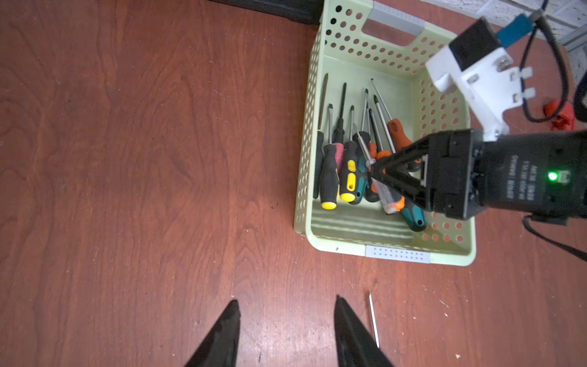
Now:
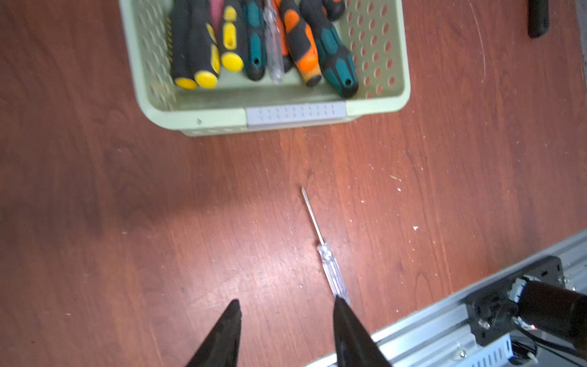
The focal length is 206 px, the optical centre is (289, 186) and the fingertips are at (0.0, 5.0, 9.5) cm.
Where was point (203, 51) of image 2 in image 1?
[332, 188]
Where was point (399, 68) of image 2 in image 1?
[467, 234]
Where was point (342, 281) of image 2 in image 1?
out of view
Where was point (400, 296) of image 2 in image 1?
out of view
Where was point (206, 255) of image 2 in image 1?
[284, 331]
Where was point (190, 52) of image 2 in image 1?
[323, 187]
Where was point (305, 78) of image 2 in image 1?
[388, 211]
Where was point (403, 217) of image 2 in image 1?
[447, 343]
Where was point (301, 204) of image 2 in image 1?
[365, 307]
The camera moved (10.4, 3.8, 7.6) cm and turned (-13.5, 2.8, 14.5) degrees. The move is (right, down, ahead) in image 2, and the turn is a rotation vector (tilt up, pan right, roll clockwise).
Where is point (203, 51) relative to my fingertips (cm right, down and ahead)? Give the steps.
Same point in image 1: (332, 188)
Lens distortion: small
Without the rotation = (332, 188) rotated by (13.5, -2.8, -14.5) degrees = (316, 129)
Shift in x = 316 − 203 = 113 px
Pixels from centre = 316 − 289 = 27 px
Depth = (focal length × move right − pixels from centre × move ahead) ÷ shift = (206 × 10.4 − 27 × 7.6) ÷ 113 = (2142.4 − 205.2) ÷ 113 = 1937.2 ÷ 113 = 17.1 cm
Right of the camera ≈ -7.2 cm
Down from the camera ≈ -10.5 cm
From the fingertips = (right, down, depth) − fingertips = (-7.2, -10.5, 17.1) − (0.0, 5.0, 9.5) = (-7.2, -15.5, 7.6) cm
Is that point where the fingertips would close? no
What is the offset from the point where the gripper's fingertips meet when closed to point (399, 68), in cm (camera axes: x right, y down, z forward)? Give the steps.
Same point in image 1: (467, 234)
Lens distortion: small, but non-square pixels can throw off triangulation
Depth ≈ 18.9 cm
Right of the camera ≈ 10.1 cm
Down from the camera ≈ -10.1 cm
From the fingertips = (right, down, depth) − fingertips = (10.1, -10.1, 18.9) − (0.0, 5.0, 9.5) = (10.1, -15.1, 9.4) cm
Is that point where the fingertips would close? no
